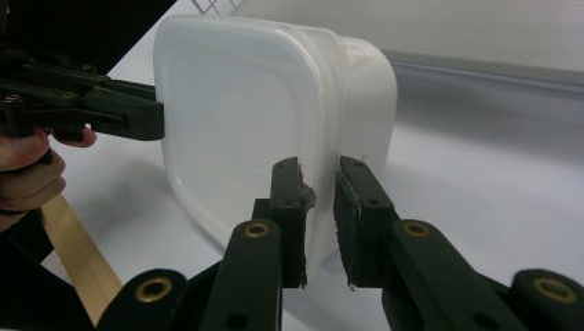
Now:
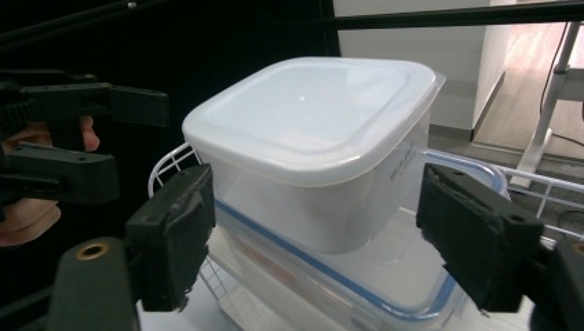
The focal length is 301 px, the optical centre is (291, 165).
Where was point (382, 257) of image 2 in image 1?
out of view
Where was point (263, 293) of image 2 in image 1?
out of view
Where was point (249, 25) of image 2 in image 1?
out of view
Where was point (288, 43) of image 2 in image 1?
out of view
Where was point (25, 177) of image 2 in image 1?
moved
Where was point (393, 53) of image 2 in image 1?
out of view
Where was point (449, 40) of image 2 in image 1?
out of view
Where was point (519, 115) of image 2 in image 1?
out of view
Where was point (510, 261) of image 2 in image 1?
on the gripper
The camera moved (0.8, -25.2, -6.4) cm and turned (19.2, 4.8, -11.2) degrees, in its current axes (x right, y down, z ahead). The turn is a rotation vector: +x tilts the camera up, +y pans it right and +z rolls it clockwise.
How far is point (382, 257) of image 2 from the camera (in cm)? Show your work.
Match in image 1: out of view, so can't triangulate
Depth ≈ 15.2 cm
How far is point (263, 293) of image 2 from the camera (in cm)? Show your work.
Match in image 1: out of view, so can't triangulate
Depth ≈ 22.6 cm
